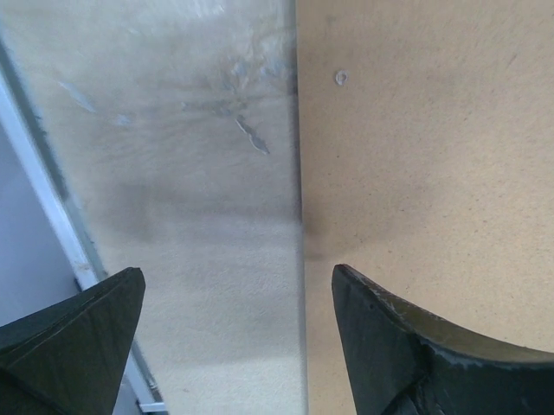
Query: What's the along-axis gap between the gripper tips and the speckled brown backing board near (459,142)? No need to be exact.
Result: 0.03 m
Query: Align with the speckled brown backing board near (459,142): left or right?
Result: right
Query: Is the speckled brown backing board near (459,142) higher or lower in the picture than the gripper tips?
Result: higher
